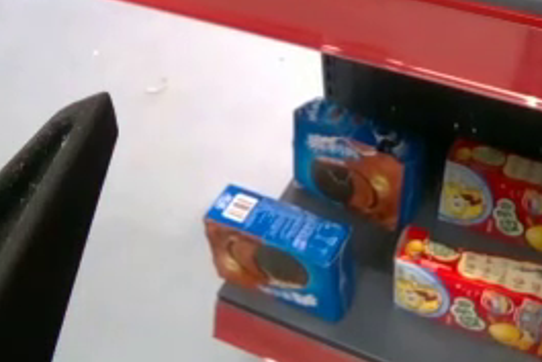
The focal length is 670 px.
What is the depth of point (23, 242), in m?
0.09
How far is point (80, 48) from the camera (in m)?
1.79
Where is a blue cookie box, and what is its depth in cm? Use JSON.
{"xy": [311, 238], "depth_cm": 58.2}
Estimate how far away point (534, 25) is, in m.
0.29
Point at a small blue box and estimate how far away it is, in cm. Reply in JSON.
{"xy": [356, 158], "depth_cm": 66.2}
